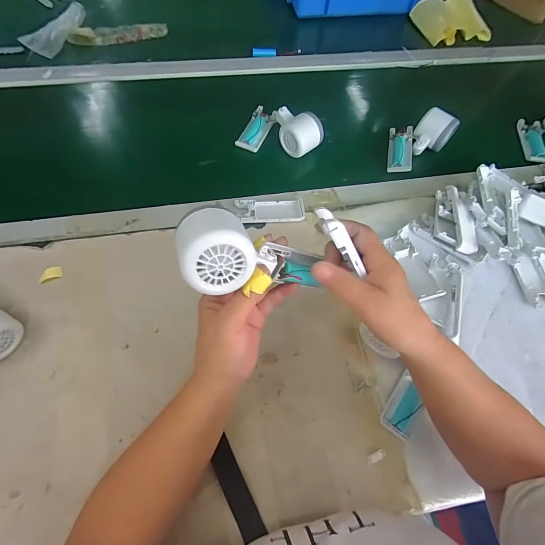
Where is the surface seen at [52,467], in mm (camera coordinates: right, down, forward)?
(-240, 213, 350)

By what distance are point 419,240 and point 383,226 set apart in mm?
56

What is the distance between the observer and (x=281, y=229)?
489mm

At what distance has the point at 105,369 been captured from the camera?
15.68 inches

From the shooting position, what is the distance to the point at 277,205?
19.72 inches

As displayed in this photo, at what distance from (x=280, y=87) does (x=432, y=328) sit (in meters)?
0.61

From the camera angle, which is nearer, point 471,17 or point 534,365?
point 534,365

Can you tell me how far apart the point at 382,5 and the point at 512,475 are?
2.943 feet

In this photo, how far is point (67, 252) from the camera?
17.77 inches

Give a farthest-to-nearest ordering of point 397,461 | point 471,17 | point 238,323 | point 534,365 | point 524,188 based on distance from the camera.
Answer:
point 471,17 > point 524,188 > point 534,365 > point 397,461 > point 238,323

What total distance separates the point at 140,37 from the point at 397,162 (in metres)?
0.59

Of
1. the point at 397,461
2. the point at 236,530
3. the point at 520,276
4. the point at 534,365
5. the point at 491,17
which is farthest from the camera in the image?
the point at 491,17

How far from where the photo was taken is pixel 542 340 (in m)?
0.43

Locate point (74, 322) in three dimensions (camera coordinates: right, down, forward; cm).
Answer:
(-26.0, 6.6, 42.1)

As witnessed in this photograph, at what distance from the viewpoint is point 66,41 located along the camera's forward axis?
632 millimetres

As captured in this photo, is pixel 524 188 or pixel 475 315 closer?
pixel 475 315

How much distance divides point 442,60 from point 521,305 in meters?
0.56

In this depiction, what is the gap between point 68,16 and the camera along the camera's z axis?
0.60m

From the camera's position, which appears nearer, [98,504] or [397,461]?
[98,504]

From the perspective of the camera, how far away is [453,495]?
14.14 inches

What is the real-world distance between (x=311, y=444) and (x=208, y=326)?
0.21 metres

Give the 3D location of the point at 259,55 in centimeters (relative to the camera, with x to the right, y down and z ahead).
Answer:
(-2.6, -44.7, 66.0)

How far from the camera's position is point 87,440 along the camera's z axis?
36.1cm
